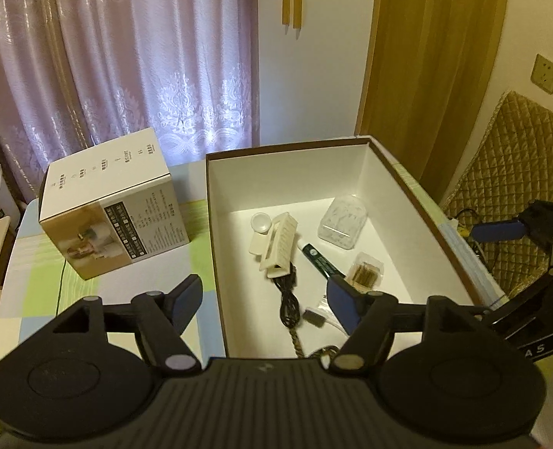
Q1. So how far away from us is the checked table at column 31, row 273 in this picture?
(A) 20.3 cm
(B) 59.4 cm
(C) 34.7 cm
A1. C

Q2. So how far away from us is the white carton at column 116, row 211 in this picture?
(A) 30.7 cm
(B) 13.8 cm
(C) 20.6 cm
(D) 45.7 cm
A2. A

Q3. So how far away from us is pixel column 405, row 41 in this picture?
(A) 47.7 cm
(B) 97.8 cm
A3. A

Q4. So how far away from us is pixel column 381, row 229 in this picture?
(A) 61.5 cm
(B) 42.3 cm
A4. B

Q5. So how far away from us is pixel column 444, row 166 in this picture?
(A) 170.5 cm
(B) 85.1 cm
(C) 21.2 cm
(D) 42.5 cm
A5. B

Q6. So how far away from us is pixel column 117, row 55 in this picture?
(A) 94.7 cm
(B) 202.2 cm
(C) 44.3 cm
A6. A

